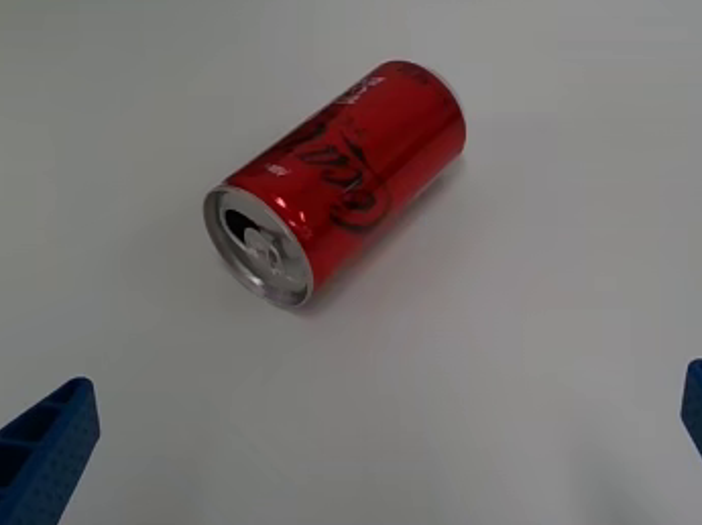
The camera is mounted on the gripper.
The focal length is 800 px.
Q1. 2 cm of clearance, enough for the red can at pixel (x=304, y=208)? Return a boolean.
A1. False

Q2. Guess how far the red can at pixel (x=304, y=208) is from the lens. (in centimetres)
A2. 27.3 cm.

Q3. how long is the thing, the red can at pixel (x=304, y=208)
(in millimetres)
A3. 111 mm.

